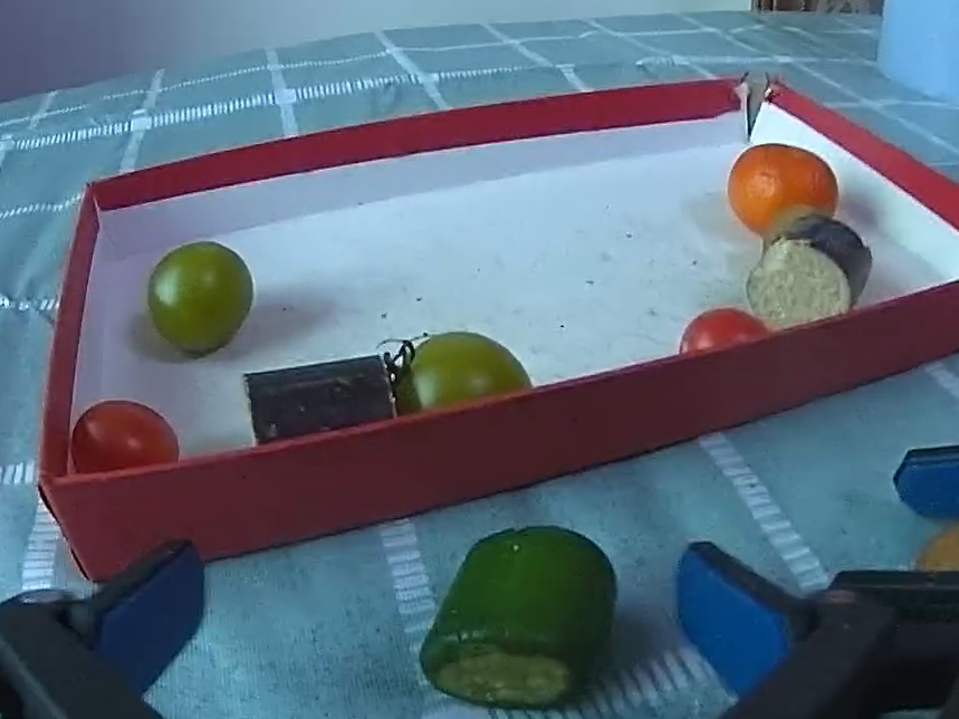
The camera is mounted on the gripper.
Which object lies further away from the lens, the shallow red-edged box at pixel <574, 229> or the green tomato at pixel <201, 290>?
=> the shallow red-edged box
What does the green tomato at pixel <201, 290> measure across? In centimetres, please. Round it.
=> 3 centimetres
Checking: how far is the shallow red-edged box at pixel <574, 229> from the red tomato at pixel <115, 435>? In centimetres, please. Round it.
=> 19 centimetres
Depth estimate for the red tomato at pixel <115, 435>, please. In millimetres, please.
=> 192 millimetres
